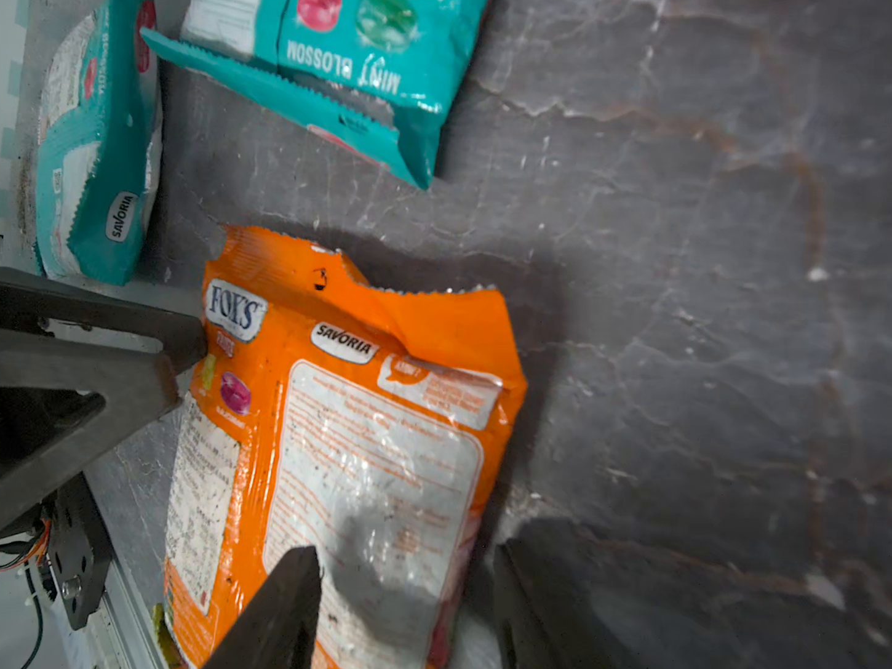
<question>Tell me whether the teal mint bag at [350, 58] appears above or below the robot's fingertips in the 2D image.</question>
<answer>above</answer>
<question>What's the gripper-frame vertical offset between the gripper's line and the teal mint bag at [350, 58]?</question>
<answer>10.2 cm up</answer>
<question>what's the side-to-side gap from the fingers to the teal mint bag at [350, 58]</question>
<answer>1.5 cm left</answer>
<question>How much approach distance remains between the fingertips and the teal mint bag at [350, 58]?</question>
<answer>6.4 cm</answer>
